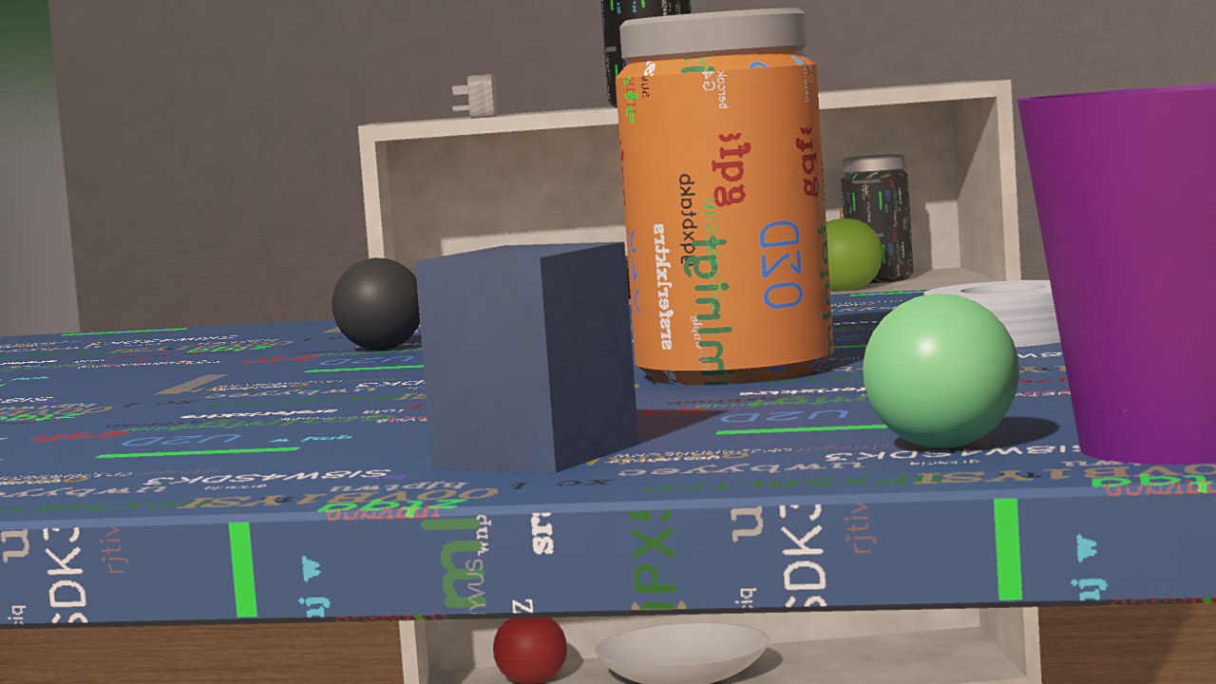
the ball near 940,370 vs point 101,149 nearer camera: The ball near 940,370
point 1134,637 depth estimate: 10 feet
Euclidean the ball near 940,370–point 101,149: 17 feet
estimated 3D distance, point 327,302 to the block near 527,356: 15 feet
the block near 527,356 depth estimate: 2 feet
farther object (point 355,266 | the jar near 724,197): Point 355,266
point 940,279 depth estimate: 7 feet
